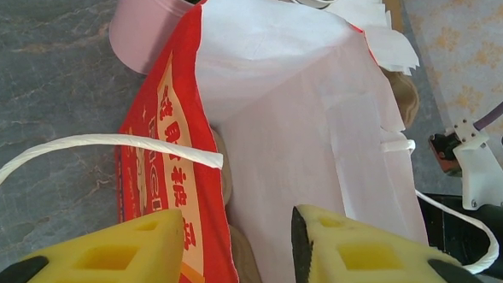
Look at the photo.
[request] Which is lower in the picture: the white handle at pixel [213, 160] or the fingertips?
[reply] The fingertips
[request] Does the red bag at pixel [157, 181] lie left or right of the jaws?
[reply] Left
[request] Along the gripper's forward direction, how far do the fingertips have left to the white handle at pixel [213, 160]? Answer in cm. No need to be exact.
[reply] 4 centimeters
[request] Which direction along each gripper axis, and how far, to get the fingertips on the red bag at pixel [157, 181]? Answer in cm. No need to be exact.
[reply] Left by 4 centimeters; down by 5 centimeters; forward by 7 centimeters
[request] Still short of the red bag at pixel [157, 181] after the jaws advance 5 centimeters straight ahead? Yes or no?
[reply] Yes
